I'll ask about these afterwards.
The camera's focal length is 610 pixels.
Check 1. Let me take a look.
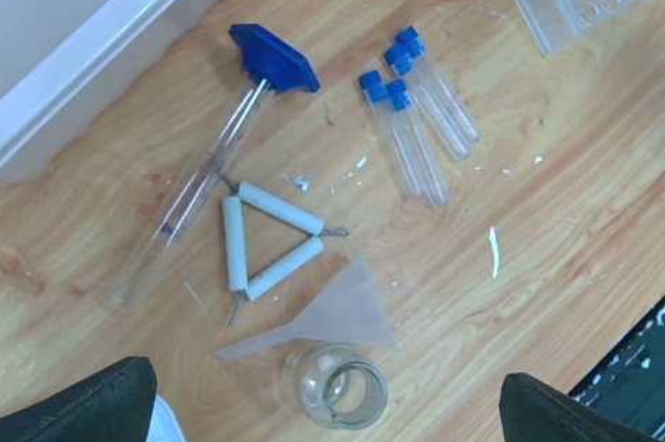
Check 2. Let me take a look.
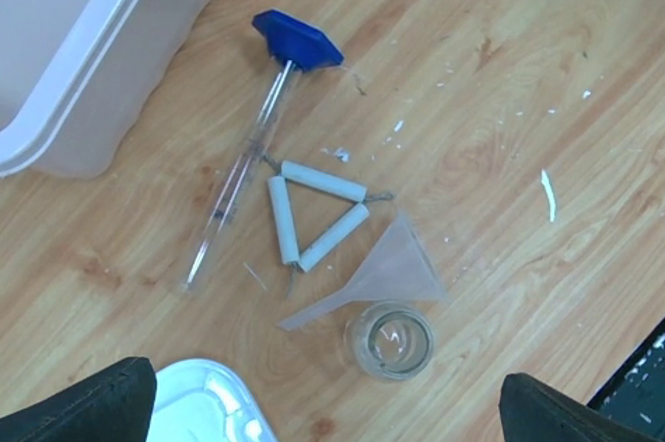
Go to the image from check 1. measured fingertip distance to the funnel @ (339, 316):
20.1 cm
